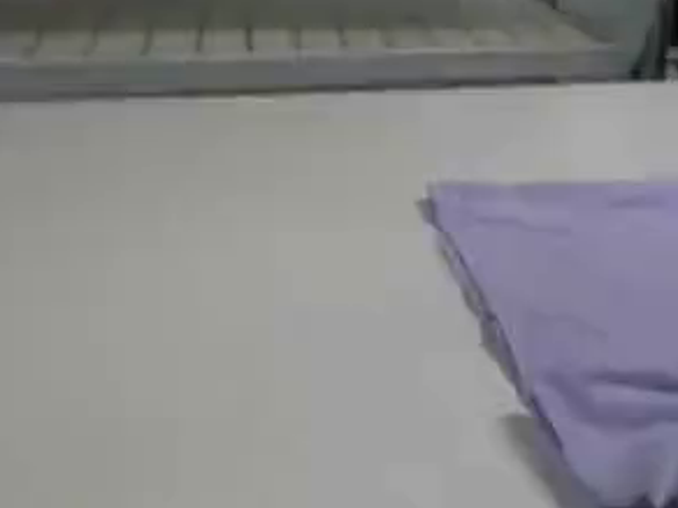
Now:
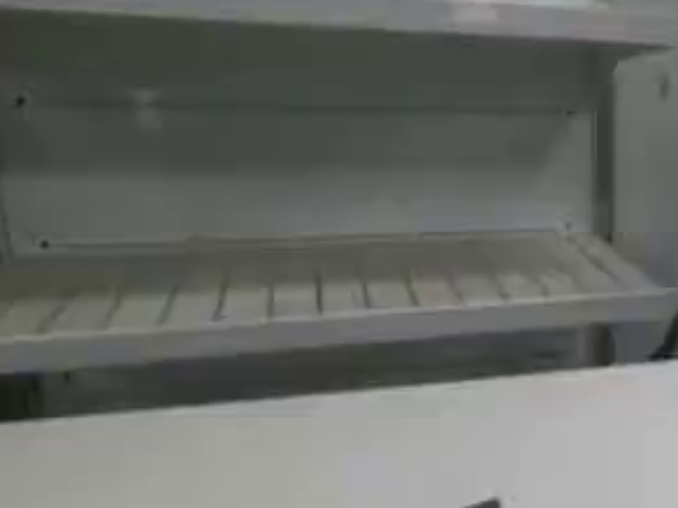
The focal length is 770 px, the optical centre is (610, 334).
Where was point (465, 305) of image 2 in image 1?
[400, 51]
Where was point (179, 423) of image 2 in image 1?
[103, 111]
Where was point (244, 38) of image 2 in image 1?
out of view
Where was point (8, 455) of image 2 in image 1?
out of view
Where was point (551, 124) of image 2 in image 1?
out of view
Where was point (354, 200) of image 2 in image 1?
out of view
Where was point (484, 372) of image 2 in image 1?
hidden
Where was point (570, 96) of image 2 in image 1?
out of view
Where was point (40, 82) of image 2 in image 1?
out of view
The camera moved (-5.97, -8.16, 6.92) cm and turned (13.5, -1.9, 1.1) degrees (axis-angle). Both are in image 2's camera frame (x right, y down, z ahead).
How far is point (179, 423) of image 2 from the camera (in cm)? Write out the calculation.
In image 1: (103, 111)
Lens distortion: too large to triangulate
Depth: about 52.3 cm
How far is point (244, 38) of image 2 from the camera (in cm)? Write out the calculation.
In image 1: out of view, so can't triangulate
Depth: about 111.1 cm
